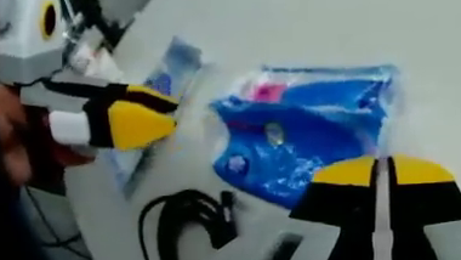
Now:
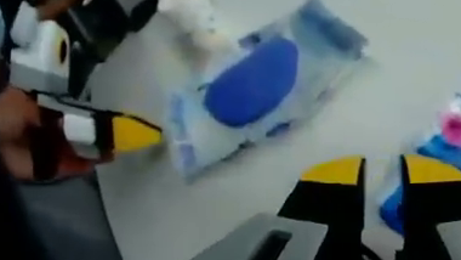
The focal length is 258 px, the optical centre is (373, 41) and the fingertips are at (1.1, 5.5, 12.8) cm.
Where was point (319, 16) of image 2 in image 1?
[179, 48]
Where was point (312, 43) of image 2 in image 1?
[177, 69]
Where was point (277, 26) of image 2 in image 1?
[158, 67]
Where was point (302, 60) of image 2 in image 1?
[173, 85]
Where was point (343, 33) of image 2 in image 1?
[188, 53]
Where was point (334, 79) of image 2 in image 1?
[187, 89]
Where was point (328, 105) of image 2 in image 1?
[186, 110]
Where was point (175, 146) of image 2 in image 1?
[112, 174]
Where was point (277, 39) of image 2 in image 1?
[159, 76]
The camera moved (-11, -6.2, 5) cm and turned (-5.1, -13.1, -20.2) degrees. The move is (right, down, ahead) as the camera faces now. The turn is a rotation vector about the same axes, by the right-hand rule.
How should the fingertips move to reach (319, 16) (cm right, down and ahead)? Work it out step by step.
Match in image 1: (179, 48)
Lens distortion: too large to triangulate
Estimated depth ≈ 23.6 cm
Right of the camera = (x − centre x) × depth / focal length = (319 − 373) × 23.6 / 258 = -4.9 cm
Down from the camera = (y − centre y) × depth / focal length = (16 − 41) × 23.6 / 258 = -2.3 cm
From the fingertips = (right, down, depth) − fingertips = (-4.9, -2.3, 23.6) − (1.1, 5.5, 12.8) = (-6.0, -7.8, 10.8) cm
Would the fingertips close on that exact spot? no
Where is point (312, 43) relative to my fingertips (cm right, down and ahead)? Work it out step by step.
Match in image 1: (177, 69)
Lens distortion: too large to triangulate
Estimated depth ≈ 23.1 cm
Right of the camera ≈ -5.6 cm
Down from the camera ≈ 0.1 cm
From the fingertips = (right, down, depth) − fingertips = (-5.6, 0.1, 23.1) − (1.1, 5.5, 12.8) = (-6.7, -5.4, 10.3) cm
Would the fingertips close on that exact spot? no
